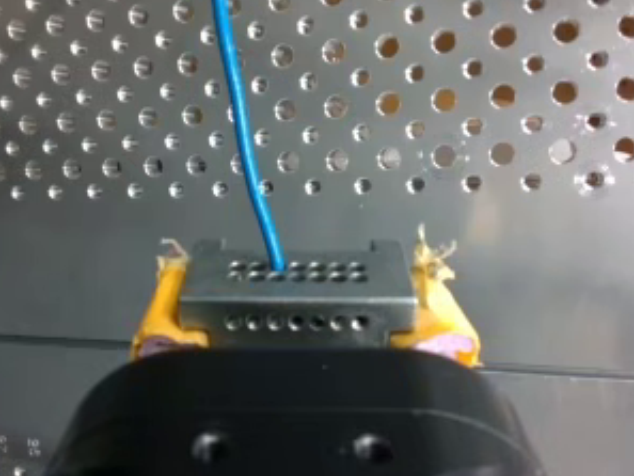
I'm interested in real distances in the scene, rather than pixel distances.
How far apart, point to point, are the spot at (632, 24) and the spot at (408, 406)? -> 0.185 m
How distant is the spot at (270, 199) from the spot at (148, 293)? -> 0.073 m
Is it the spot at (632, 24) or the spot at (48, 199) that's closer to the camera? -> The spot at (632, 24)
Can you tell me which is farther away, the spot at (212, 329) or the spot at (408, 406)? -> The spot at (212, 329)
